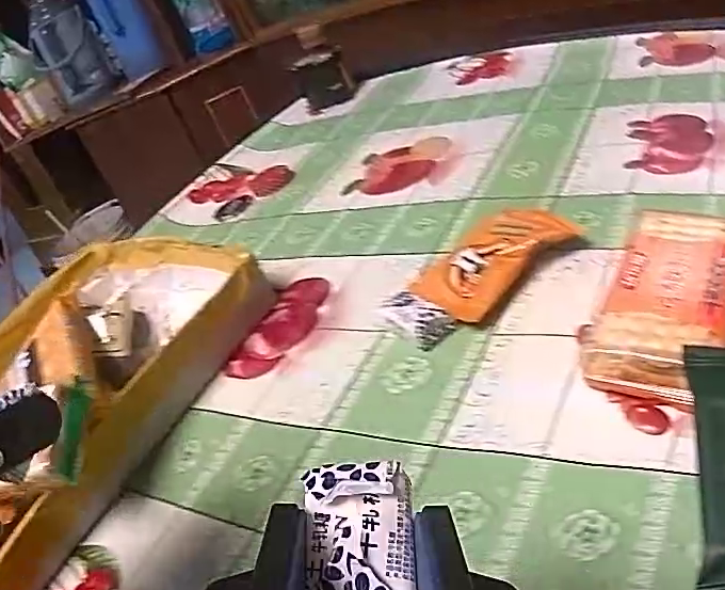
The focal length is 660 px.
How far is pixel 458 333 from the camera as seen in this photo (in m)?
0.319

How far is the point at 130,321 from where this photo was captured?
35.8 cm

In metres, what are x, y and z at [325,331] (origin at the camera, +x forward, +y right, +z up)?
(0.363, -0.020, -0.020)

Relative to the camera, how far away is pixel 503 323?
312 mm

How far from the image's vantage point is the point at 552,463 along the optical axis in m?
0.237

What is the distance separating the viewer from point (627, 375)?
0.242 meters

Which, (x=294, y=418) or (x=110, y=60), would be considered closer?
(x=294, y=418)

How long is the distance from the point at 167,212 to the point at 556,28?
96.0 cm

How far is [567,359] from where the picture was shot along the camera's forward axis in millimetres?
278

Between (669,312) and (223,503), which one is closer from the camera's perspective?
(669,312)

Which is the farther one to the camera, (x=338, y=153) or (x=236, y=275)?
(x=338, y=153)

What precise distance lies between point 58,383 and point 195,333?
8.9cm

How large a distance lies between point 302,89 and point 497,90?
23.9cm

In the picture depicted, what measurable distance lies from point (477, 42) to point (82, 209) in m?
1.558

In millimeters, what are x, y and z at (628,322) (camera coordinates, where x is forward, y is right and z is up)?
(251, 108, -10)

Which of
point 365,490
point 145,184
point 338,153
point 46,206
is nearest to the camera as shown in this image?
point 365,490

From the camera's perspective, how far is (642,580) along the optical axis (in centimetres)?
18.4

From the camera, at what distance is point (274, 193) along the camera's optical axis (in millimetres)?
559

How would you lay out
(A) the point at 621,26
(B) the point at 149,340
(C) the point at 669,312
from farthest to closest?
(A) the point at 621,26 → (B) the point at 149,340 → (C) the point at 669,312

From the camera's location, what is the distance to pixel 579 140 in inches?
17.35

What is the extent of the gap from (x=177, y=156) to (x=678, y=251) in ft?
5.155

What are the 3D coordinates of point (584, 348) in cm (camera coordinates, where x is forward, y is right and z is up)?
(25.4, 9.0, -2.0)

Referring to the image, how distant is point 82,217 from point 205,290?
1995mm
